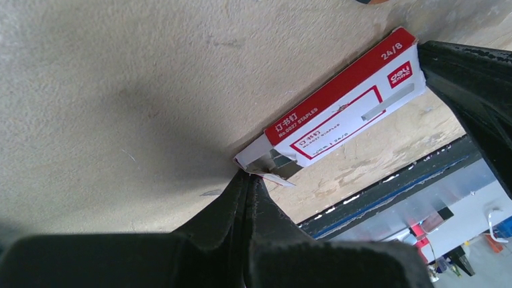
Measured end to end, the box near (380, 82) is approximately 3.3 inches.
